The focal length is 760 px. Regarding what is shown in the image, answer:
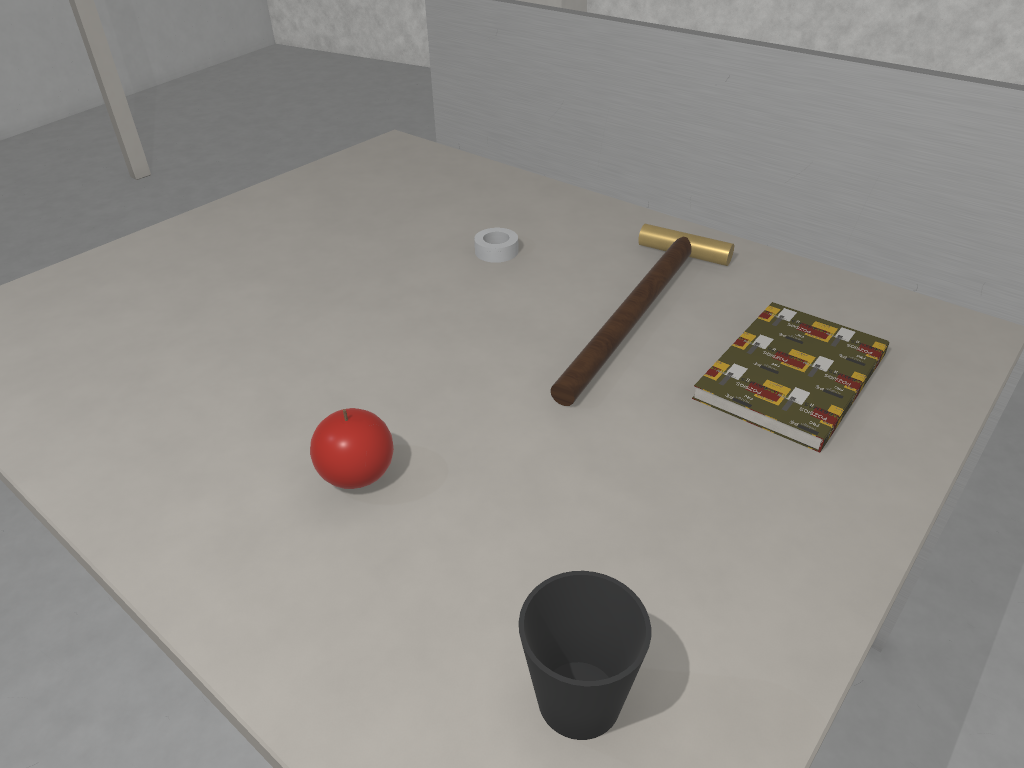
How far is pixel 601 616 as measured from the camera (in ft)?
1.53

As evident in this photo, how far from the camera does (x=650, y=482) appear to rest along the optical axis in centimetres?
62.1

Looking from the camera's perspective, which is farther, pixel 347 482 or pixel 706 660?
pixel 347 482

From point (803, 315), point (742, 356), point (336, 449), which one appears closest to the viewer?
point (336, 449)

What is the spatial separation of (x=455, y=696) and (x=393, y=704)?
3.9 centimetres

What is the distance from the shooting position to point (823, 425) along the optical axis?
0.65m

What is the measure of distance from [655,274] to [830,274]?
21.4 centimetres

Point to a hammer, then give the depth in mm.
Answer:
(637, 303), 789 mm

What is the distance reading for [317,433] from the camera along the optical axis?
597 millimetres

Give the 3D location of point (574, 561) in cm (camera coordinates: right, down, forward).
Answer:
(4.6, 13.1, 56.0)

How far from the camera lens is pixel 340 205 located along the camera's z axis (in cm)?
104.1

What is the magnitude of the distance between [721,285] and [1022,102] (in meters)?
0.35

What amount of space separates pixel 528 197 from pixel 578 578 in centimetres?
70.4

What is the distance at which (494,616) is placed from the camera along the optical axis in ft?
1.72

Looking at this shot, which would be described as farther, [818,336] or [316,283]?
[316,283]

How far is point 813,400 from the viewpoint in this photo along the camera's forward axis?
67.4cm

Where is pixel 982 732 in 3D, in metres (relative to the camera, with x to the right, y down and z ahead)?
(0.731, 0.542, 1.176)

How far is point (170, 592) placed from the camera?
0.55m
